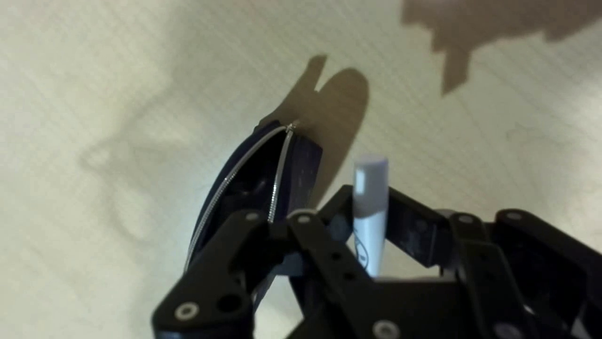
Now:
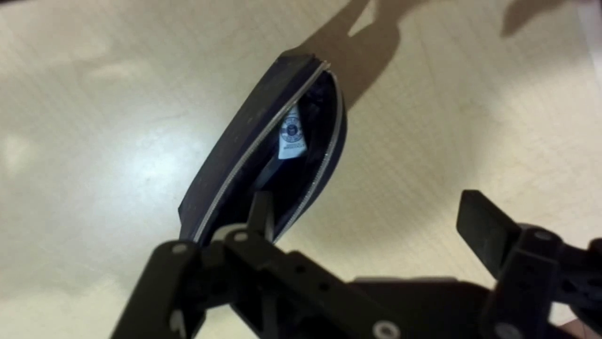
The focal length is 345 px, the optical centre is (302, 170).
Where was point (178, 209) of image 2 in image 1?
hidden
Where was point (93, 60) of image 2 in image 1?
[147, 144]
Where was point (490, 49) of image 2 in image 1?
[527, 66]
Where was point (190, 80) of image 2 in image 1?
[225, 148]
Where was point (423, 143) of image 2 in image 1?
[469, 177]
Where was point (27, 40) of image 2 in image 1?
[99, 137]
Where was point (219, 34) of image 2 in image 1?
[244, 104]
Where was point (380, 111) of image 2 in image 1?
[413, 150]
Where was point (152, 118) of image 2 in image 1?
[199, 187]
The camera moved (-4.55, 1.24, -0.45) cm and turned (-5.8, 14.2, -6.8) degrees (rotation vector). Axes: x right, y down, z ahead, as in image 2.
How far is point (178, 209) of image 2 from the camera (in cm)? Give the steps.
In image 1: hidden, so can't triangulate
Estimated depth ~ 33.2 cm
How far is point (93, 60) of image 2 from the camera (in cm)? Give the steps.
In image 1: (147, 144)
Lens distortion: small
With the camera's turn undone = (147, 144) rotated by (5.8, -14.2, 6.8) degrees = (32, 74)
Disparity in x = 32 - 93 = -61 px
Pixels from centre = 32 - 302 = -270 px
Depth = (focal length * move right - pixels from centre * move ahead) / disparity = (345 * (-4.55) - (-270) * (-0.45)) / (-61) = (-1569.75 - 121.5) / (-61) = -1691.25 / (-61) = 27.7 cm
